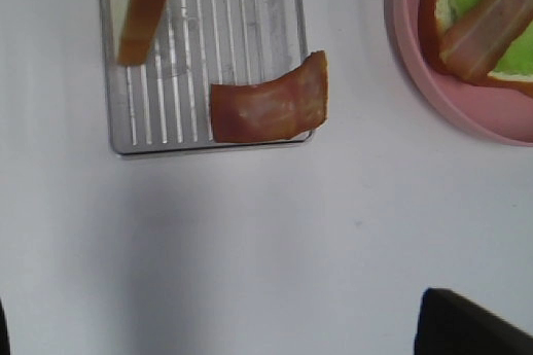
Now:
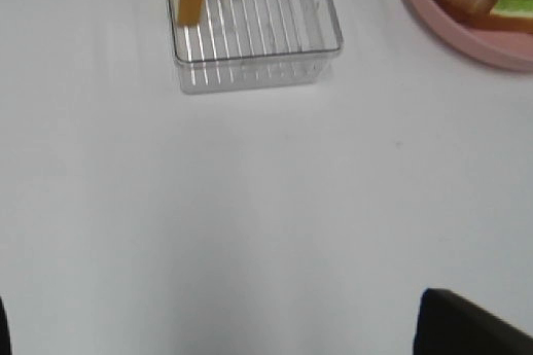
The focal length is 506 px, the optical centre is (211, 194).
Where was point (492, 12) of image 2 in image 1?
[489, 75]
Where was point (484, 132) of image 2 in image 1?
[449, 214]
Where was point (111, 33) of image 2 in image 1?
[29, 69]
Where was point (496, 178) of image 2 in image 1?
[452, 268]
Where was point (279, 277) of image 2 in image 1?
out of view
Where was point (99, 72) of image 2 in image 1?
[14, 126]
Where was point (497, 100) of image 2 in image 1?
[470, 175]
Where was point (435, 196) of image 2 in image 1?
[388, 289]
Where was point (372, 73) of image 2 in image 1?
[343, 137]
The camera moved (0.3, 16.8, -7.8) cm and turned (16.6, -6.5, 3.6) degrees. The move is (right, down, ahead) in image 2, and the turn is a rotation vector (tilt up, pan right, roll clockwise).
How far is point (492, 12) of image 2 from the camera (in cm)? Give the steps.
In image 1: (489, 75)
Lens distortion: small
Corrected for the turn = (489, 75) rotated by (-16.6, 6.5, -3.6) degrees = (555, 201)
Disparity in y = 201 − 12 = 189 px
Pixels from centre = 201 − 194 = 7 px
Depth = (focal length × move down − pixels from centre × move ahead) / disparity = (506 × 16.8 − 7 × (-7.8)) / 189 = (8500.8 − (-54.6)) / 189 = 8555.4 / 189 = 45.3 cm
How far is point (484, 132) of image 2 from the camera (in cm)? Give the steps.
In image 1: (449, 214)
Lens distortion: small
Corrected for the turn = (449, 214) rotated by (-16.6, 6.5, -3.6) degrees = (545, 354)
Disparity in y = 354 − 132 = 222 px
Pixels from centre = 354 − 194 = 160 px
Depth = (focal length × move down − pixels from centre × move ahead) / disparity = (506 × 16.8 − 160 × (-7.8)) / 222 = (8500.8 − (-1248)) / 222 = 9748.8 / 222 = 43.9 cm
